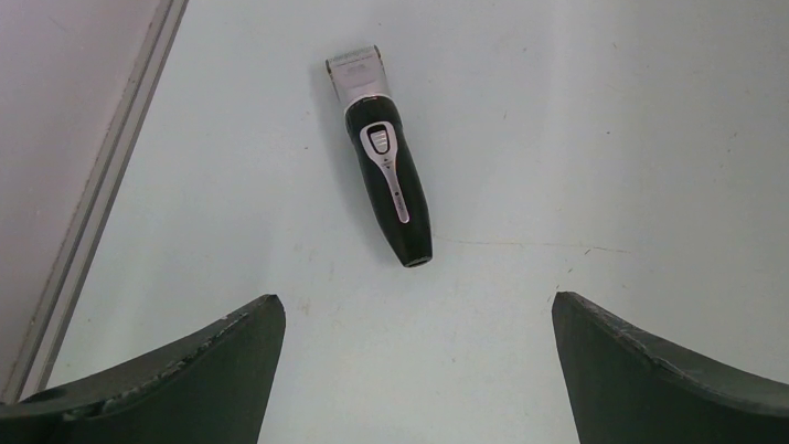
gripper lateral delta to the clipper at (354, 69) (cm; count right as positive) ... -4.9
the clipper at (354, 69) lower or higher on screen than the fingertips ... higher
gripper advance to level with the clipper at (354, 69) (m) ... 0.259
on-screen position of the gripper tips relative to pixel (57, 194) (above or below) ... below
